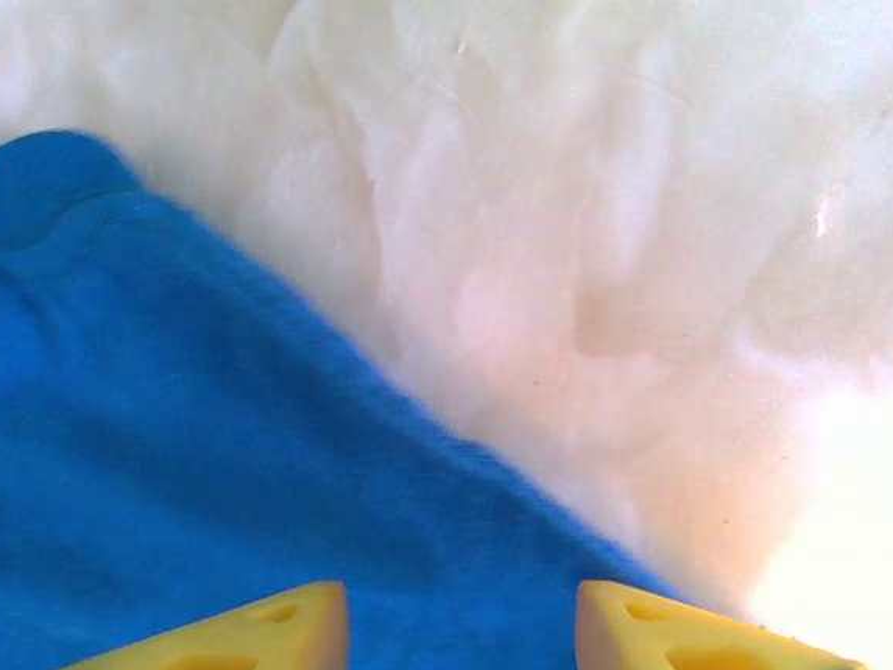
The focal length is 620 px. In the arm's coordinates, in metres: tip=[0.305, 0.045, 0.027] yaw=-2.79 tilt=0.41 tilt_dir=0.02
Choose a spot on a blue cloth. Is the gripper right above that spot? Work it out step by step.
Blue cloth: pixel (183, 452)
Where the gripper would land: (492, 561)
Offset right in the picture: about -0.059 m
Offset up in the picture: about 0.014 m
Picture right, in the arm's axes = (cos(yaw), sin(yaw)) = (cos(-2.79), sin(-2.79)) = (-0.939, -0.344)
Picture up, in the arm's axes = (-sin(yaw), cos(yaw)) = (0.344, -0.939)
Move = offset right * picture right + offset up * picture up = -0.059 * (-0.939, -0.344) + 0.014 * (0.344, -0.939) = (0.060, 0.007) m
Target = tip + move = (0.305, 0.045) + (0.060, 0.007) = (0.365, 0.052) m
Distance to move = sqrt(0.060^2 + 0.007^2) = 0.060 m
Lined up (within 0.02 m)? 0.060 >= 0.02, so no
